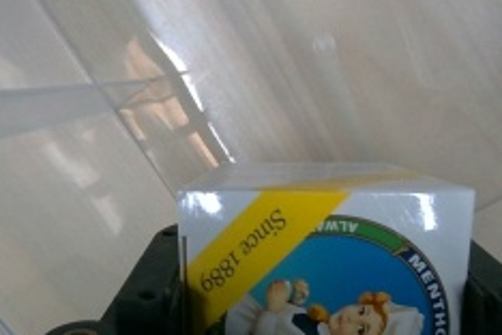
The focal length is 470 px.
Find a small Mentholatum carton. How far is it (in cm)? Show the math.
Position in the image: (327, 245)
Edges: (187, 312), (460, 312)
Size in pixels = 460 - 187 = 273 px
True size ~ 4.7 cm
Distance = focal length * true size / size in pixels = 470 * 4.7 / 273 = 8.1 cm
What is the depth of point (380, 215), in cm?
7.7
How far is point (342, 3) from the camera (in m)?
0.14
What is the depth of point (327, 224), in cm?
7.7
